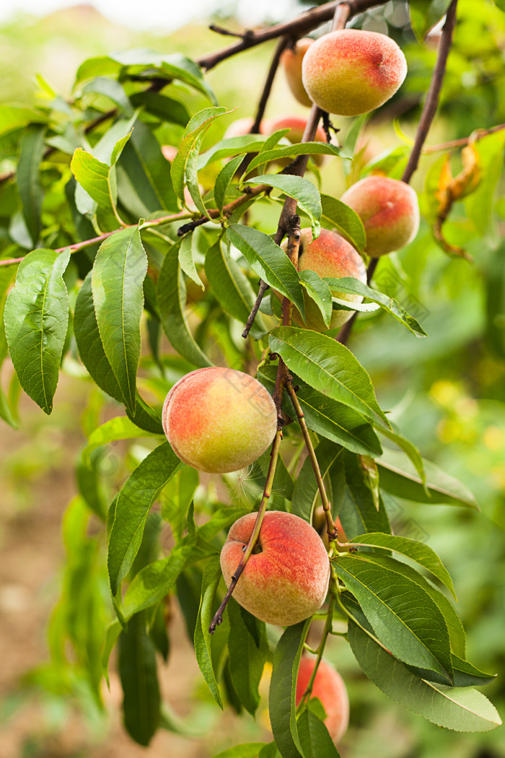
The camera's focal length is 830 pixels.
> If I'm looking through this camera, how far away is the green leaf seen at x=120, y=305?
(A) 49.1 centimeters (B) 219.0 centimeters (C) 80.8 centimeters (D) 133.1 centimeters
(A) 49.1 centimeters
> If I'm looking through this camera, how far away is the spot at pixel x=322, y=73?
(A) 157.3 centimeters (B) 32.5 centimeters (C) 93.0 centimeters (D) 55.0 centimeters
(D) 55.0 centimeters
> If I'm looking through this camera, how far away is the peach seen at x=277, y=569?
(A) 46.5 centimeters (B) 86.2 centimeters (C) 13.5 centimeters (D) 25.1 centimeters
(A) 46.5 centimeters
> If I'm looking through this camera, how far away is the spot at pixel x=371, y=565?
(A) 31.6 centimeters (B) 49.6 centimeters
(B) 49.6 centimeters
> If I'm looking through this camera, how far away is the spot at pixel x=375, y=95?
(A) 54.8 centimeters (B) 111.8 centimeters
(A) 54.8 centimeters
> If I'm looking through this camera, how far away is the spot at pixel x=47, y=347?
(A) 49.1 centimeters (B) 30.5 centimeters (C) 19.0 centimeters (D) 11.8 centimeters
(A) 49.1 centimeters
